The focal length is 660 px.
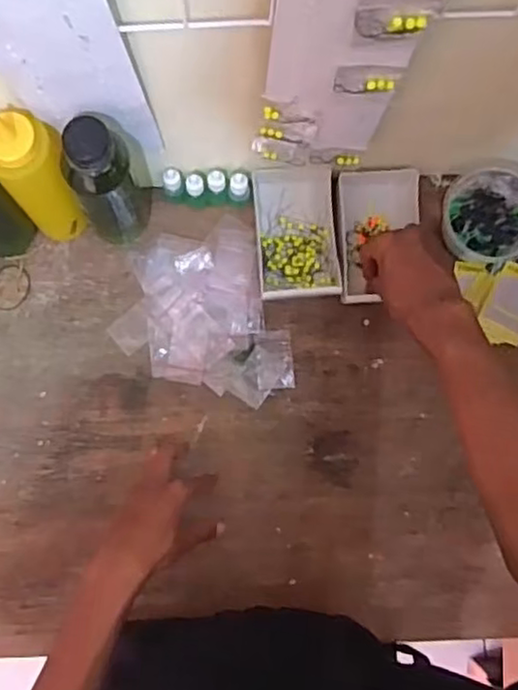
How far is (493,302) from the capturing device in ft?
2.349

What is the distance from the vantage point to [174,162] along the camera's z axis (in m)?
0.681

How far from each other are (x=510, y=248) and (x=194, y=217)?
0.333 meters

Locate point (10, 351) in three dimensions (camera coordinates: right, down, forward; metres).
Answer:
(-0.269, 0.009, 0.700)

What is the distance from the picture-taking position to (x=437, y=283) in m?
0.592

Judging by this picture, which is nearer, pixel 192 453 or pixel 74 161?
pixel 74 161

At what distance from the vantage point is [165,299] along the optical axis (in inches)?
27.99

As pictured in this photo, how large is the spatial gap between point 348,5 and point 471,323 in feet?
0.856

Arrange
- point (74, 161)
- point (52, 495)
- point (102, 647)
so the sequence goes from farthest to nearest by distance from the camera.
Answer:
point (52, 495)
point (74, 161)
point (102, 647)

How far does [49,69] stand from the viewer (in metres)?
0.490

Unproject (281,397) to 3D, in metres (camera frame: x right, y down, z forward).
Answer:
(0.022, 0.058, 0.709)

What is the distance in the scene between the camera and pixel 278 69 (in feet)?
1.697

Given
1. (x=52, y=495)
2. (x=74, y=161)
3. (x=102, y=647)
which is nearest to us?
(x=102, y=647)

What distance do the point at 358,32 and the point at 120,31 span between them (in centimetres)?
16.1

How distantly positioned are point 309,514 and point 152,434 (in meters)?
0.185

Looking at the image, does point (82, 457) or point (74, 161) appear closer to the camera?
point (74, 161)

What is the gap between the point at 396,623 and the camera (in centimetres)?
66.2

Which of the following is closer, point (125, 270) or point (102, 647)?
point (102, 647)

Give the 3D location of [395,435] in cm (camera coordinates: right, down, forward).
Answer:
(14.3, 9.7, 70.7)

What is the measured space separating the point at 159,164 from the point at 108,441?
292mm

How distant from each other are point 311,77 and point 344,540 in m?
0.444

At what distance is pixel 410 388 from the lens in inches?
27.93

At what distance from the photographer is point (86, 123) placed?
54.6 cm
